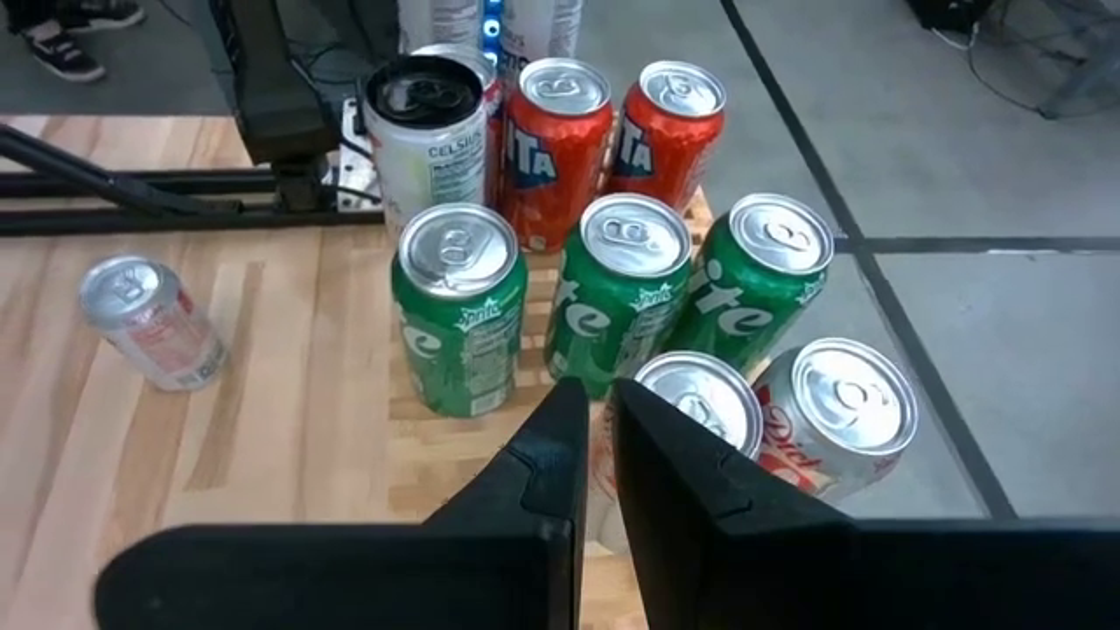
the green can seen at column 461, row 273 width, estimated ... 5.5 cm
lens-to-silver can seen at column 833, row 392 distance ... 23.5 cm
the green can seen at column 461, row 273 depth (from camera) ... 24.6 cm
